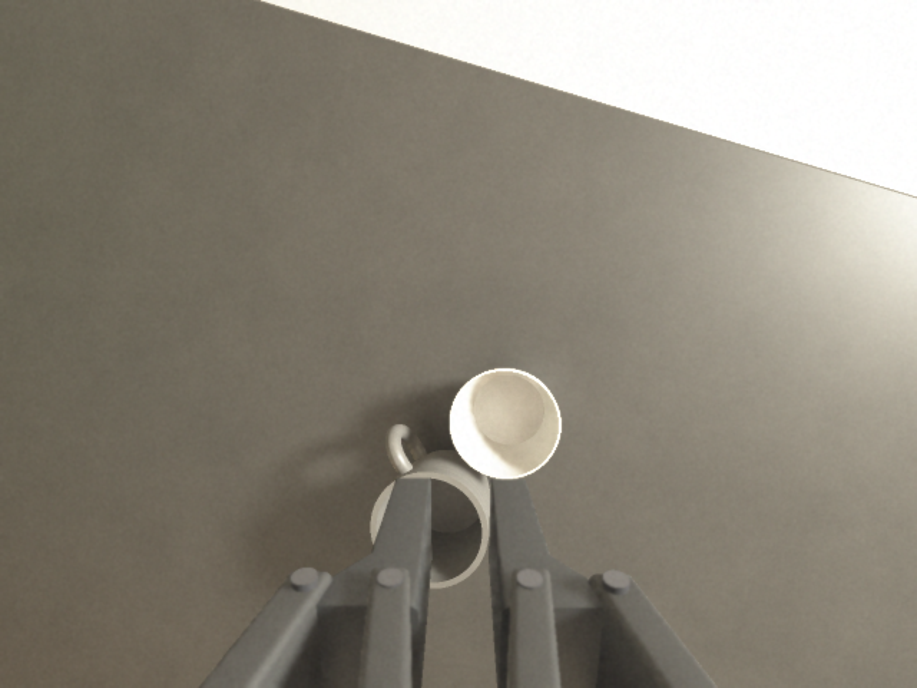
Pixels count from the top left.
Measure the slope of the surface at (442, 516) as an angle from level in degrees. 0
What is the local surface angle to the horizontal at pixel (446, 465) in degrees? 87
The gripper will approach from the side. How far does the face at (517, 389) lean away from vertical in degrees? 90
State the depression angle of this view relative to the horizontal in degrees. 81
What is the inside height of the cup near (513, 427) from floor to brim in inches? 2
